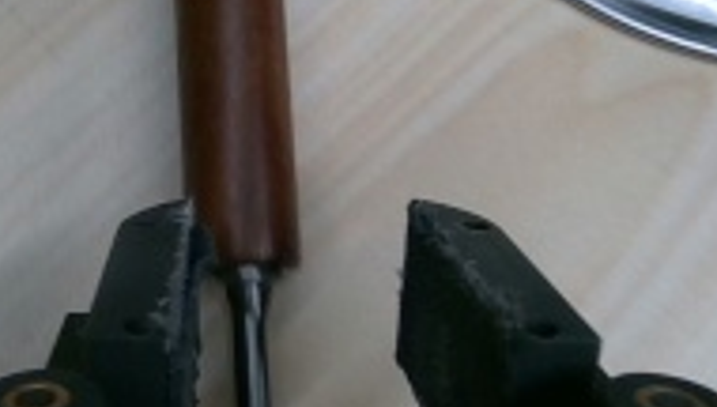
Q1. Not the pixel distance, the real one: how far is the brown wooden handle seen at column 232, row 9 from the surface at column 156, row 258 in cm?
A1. 5.8 centimeters

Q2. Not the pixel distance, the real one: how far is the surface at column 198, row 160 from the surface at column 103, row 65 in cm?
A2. 2.6 centimeters

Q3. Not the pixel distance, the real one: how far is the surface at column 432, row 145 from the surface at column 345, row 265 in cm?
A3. 2.6 centimeters

